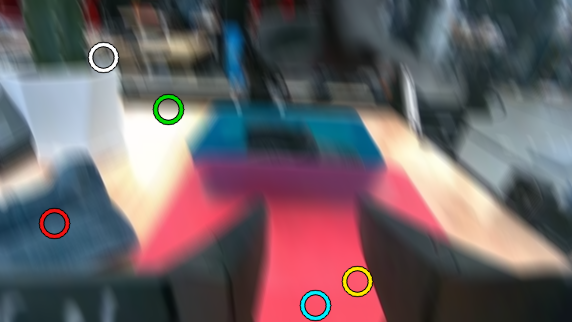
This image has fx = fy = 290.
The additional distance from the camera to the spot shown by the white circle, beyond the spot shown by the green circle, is 1103 mm.
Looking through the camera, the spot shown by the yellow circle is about 283 mm away.
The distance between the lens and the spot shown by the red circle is 276 mm.
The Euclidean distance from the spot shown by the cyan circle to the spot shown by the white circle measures 2117 mm.
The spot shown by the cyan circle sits 258 mm from the camera.
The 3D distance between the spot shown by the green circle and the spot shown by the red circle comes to 478 mm.
